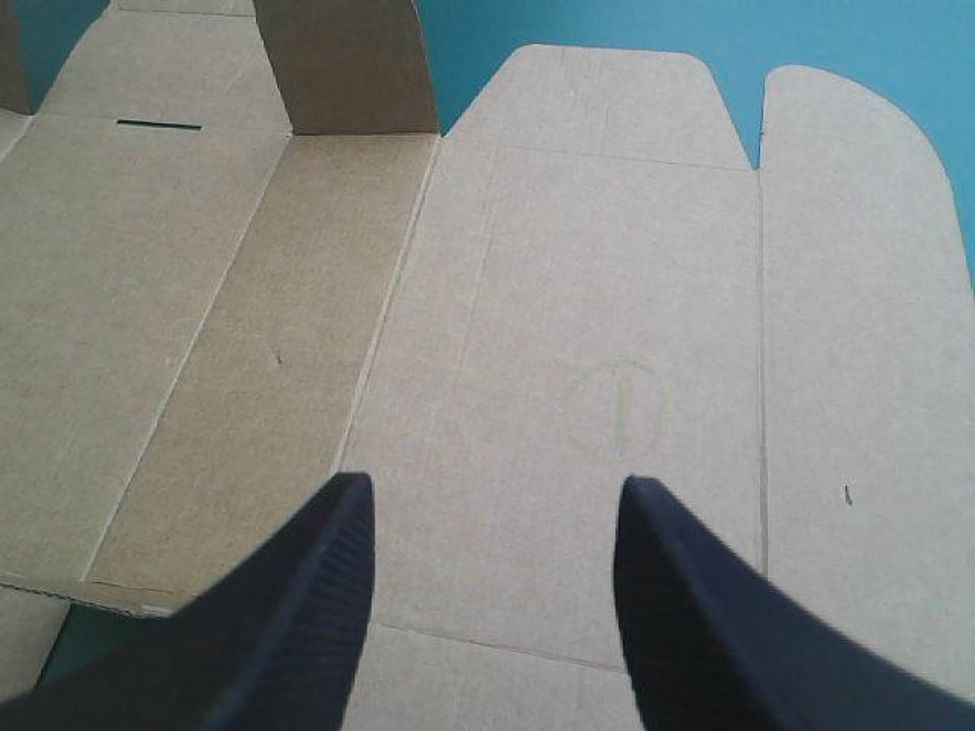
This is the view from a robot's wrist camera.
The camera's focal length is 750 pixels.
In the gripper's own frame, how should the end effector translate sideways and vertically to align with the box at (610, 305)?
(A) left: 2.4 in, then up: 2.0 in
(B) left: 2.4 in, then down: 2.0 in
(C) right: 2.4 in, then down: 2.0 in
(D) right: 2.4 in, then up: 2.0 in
(C) right: 2.4 in, then down: 2.0 in
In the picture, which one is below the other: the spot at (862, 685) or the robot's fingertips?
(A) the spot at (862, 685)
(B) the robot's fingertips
(A) the spot at (862, 685)
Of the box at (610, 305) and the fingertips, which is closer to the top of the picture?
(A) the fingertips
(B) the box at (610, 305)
(B) the box at (610, 305)
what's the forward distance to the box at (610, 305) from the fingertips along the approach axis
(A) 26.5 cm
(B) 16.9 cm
(A) 26.5 cm
